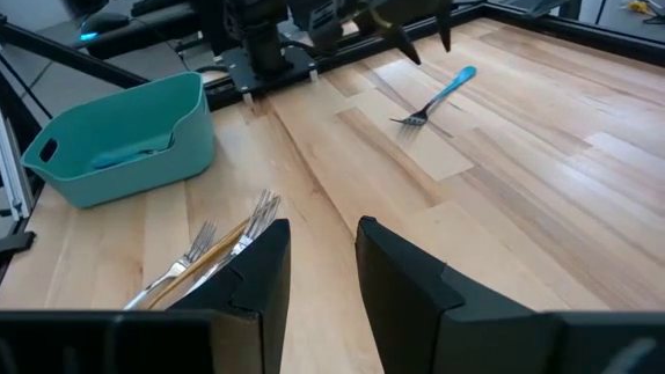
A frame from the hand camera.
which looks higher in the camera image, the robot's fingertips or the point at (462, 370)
the robot's fingertips

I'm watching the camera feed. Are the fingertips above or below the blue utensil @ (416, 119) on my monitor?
below

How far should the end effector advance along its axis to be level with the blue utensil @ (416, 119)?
32.2 cm

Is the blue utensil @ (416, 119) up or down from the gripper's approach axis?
down

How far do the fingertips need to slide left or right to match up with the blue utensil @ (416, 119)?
right 12.9 cm

